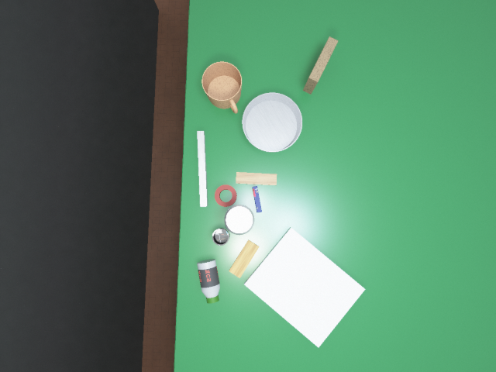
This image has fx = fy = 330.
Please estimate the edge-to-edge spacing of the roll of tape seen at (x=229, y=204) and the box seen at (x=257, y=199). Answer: 1.6 in
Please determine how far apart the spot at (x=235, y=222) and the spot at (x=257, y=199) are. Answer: 4.5 in
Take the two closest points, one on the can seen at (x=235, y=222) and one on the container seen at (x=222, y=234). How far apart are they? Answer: 0.5 in
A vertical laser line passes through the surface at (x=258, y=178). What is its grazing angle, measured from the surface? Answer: 90 degrees
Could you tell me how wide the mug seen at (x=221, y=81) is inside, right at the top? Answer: 3.6 in
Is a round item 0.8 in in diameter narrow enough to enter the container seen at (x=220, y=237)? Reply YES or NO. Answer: YES
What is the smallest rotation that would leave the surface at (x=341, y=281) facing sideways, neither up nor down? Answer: 90 degrees
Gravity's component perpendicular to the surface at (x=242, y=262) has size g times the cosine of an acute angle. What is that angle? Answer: 0 degrees
